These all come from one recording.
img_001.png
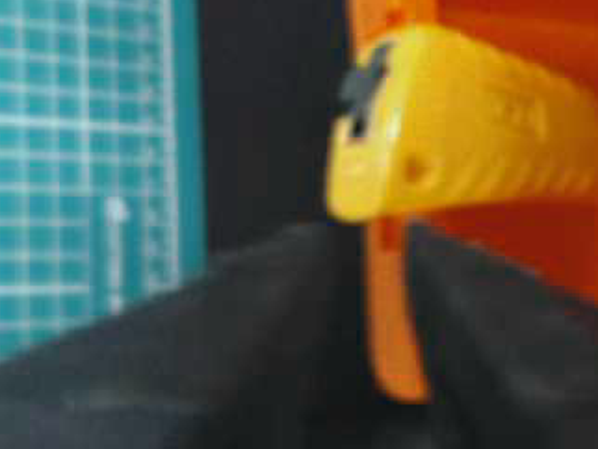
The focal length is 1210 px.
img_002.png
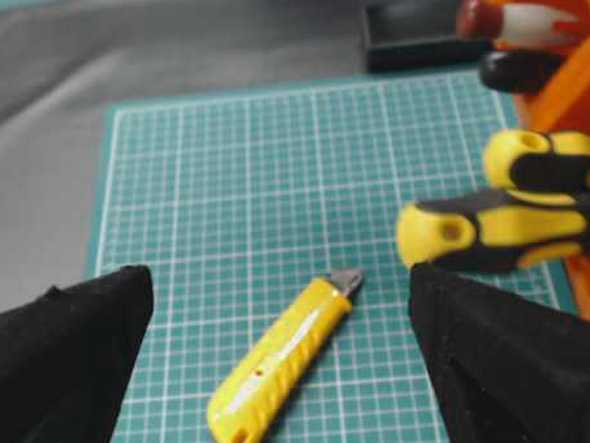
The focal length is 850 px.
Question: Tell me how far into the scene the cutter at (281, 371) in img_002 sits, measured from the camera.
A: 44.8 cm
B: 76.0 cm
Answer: A

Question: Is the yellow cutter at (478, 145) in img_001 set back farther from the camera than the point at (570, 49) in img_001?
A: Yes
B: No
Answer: B

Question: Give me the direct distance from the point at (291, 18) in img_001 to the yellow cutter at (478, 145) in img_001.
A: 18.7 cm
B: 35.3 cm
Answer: A

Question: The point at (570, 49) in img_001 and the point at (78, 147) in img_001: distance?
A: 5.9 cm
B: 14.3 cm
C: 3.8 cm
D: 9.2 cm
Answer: B

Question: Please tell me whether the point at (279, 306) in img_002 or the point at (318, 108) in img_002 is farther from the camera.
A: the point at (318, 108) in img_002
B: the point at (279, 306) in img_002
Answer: A

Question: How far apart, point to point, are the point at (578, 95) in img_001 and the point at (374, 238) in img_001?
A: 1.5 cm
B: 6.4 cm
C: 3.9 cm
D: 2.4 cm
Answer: B

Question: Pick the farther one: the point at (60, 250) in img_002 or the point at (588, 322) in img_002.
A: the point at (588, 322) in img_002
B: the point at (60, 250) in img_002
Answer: B

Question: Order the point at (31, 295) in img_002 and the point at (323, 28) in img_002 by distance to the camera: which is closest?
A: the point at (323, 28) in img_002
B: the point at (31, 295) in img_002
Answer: B

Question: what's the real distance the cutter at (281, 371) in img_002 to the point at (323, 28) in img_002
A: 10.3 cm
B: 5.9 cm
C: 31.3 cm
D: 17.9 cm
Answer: C

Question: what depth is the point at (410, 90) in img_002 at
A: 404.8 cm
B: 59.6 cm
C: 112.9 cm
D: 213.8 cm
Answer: B

